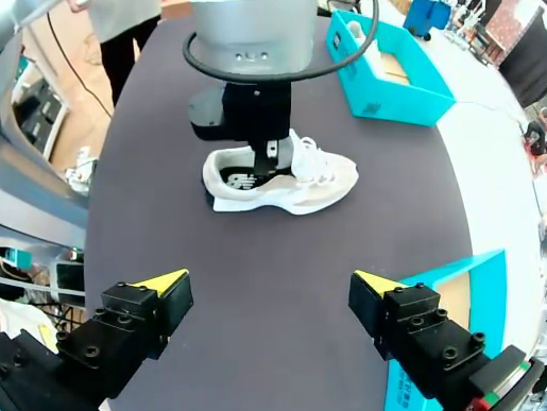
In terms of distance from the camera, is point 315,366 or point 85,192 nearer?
point 315,366

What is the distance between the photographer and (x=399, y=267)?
1.362ft

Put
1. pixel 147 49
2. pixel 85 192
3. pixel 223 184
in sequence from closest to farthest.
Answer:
pixel 223 184 < pixel 147 49 < pixel 85 192

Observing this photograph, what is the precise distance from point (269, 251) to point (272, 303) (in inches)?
3.82

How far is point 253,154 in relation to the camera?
0.38 metres

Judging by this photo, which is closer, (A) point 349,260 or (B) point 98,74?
(A) point 349,260

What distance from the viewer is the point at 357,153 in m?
0.48

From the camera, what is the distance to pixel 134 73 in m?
0.51

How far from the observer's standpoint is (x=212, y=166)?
32.1cm

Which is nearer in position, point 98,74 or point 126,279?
point 126,279

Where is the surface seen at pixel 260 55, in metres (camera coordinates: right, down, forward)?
(-0.009, -0.102, 0.129)

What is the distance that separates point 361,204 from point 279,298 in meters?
0.25

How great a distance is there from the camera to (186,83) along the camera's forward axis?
1.654 feet

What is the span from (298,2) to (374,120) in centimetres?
50.2

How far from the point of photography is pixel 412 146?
0.51 m

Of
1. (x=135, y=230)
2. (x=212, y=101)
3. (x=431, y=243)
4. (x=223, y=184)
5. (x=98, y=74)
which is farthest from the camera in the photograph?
(x=98, y=74)

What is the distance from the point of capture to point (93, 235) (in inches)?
14.62

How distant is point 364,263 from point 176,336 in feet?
1.28

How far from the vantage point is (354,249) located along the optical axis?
41.9cm

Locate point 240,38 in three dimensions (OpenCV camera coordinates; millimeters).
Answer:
(-21, -109, 115)

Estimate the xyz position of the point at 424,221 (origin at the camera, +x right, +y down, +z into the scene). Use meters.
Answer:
(0.363, 0.043, 0.451)

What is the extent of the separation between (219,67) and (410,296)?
0.19 metres

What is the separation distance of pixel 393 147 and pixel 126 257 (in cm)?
66.5
